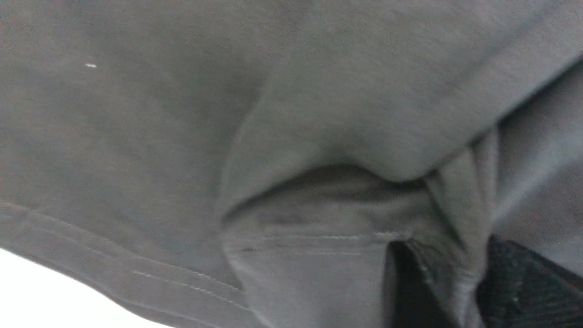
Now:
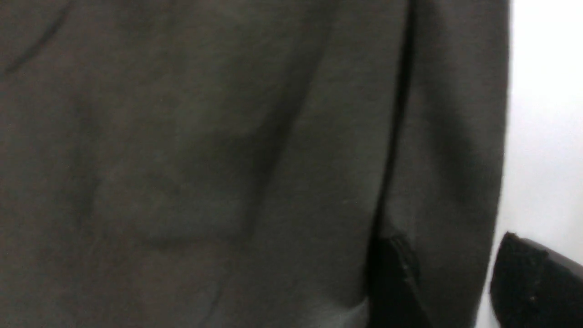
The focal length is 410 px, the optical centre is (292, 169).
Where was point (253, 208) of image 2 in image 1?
out of view
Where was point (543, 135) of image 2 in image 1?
out of view
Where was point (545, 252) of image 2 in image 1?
on the gripper
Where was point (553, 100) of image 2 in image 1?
out of view
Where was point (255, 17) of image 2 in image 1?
out of view
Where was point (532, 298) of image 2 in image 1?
on the gripper
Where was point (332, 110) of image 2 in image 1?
out of view
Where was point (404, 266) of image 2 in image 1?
on the gripper
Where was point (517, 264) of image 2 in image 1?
on the gripper
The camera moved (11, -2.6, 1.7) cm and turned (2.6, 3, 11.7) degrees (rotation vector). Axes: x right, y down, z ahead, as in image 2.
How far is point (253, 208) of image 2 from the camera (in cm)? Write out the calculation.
Match in image 1: out of view, so can't triangulate
Depth by eye ≈ 11.8 cm
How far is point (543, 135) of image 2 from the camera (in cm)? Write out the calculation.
Match in image 1: out of view, so can't triangulate
Depth by eye ≈ 10.8 cm
